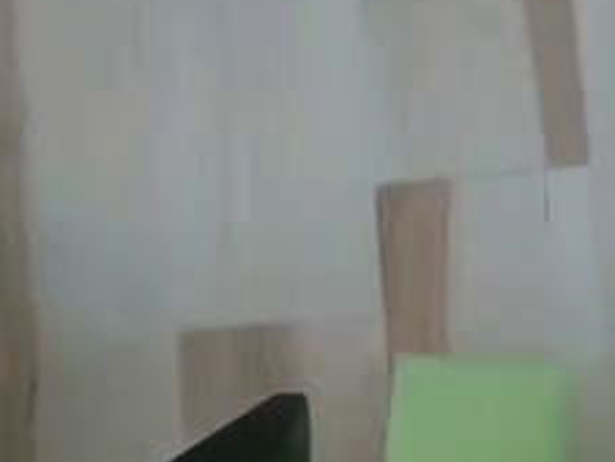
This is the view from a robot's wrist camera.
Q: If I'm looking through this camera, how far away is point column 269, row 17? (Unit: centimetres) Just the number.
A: 18.5
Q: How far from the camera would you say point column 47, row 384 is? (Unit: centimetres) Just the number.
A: 18.8
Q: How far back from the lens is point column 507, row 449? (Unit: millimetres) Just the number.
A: 138
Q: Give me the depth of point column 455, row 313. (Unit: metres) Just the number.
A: 0.171
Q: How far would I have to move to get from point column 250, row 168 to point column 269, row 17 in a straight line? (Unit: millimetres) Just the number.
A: 31
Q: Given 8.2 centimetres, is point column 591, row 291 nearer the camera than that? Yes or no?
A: no
